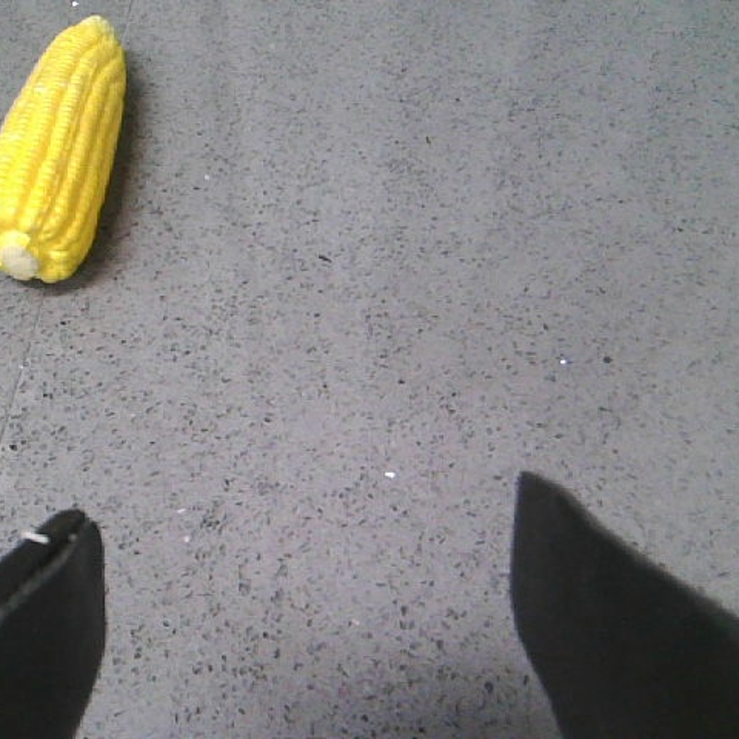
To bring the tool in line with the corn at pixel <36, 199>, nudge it left.
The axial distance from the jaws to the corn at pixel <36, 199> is 20.9 cm.
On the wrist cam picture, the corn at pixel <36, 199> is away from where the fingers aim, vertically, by 2.1 cm up.
